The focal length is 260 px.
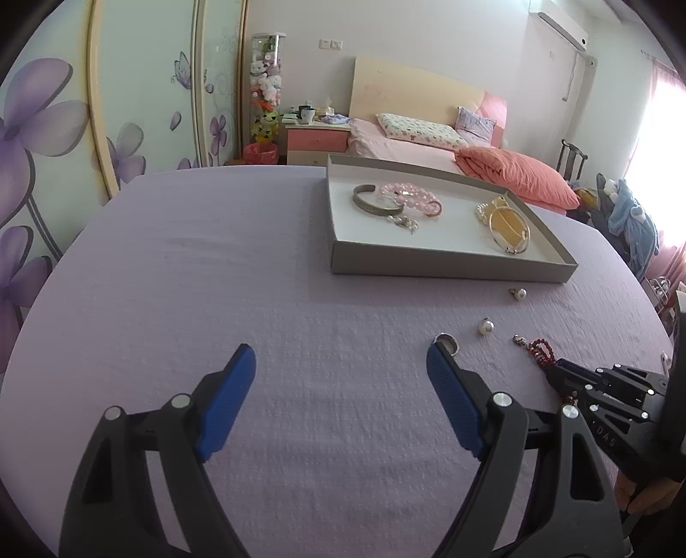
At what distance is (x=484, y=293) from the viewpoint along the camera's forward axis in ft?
0.766

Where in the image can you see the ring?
(447,342)

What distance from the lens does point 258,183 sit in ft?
1.080

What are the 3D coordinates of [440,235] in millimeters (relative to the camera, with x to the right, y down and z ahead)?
(116, -52, 291)

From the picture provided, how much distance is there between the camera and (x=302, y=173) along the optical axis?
36.6cm

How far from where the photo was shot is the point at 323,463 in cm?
12.1

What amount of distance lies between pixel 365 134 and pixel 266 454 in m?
1.830

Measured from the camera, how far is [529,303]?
232mm

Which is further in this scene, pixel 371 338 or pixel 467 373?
pixel 371 338

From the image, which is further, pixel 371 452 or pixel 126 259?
pixel 126 259

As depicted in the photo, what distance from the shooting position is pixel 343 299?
8.16 inches

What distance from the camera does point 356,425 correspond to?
0.459 ft

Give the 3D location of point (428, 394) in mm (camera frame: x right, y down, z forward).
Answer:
(57, 77, 158)

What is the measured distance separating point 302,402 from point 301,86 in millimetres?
2215

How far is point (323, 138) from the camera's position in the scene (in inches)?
67.08

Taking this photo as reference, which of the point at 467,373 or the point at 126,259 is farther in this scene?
the point at 126,259

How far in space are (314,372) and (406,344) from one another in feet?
0.230

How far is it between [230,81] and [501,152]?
185.1 cm
